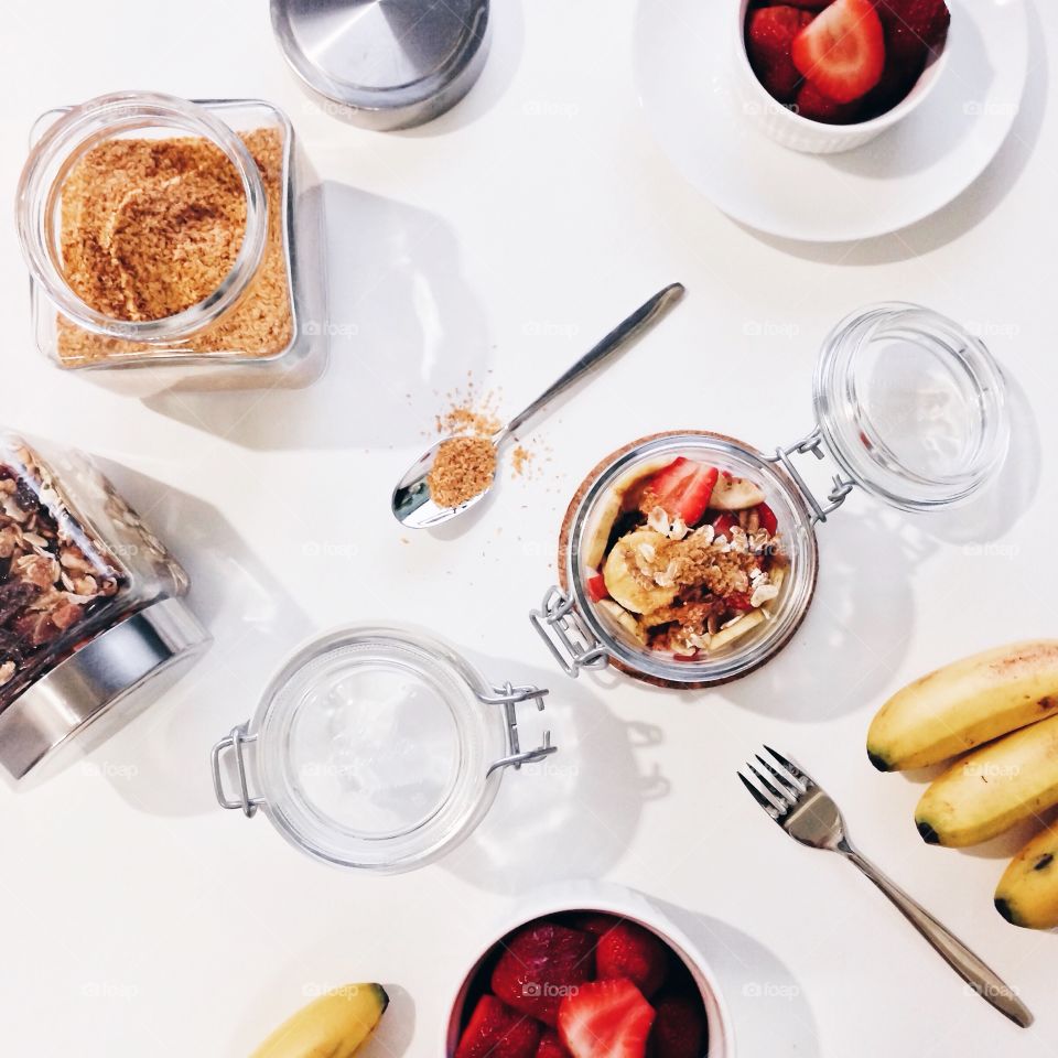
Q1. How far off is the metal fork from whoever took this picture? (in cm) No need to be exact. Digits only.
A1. 57

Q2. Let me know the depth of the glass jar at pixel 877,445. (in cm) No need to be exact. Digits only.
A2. 52

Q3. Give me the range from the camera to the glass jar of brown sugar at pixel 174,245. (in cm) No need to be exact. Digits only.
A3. 51

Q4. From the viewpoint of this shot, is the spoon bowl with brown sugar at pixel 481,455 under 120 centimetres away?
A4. yes

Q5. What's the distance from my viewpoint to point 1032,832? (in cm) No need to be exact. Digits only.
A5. 58

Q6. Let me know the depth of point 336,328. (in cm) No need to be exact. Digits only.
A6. 58

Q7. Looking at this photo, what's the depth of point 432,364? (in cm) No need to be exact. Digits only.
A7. 58

